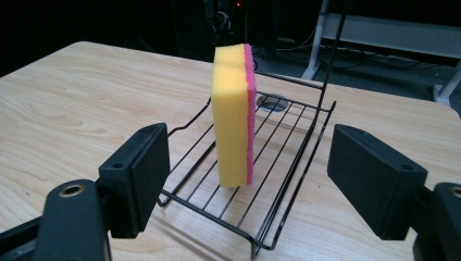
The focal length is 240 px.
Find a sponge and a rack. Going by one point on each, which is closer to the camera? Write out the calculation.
Sponge: at (234, 84), depth ≈ 15.6 cm
Rack: at (248, 209), depth ≈ 24.3 cm
Compare the depths: 15.6 < 24.3
Closer: sponge
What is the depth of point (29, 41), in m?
0.99
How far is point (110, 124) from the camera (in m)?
0.36
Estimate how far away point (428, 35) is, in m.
1.23
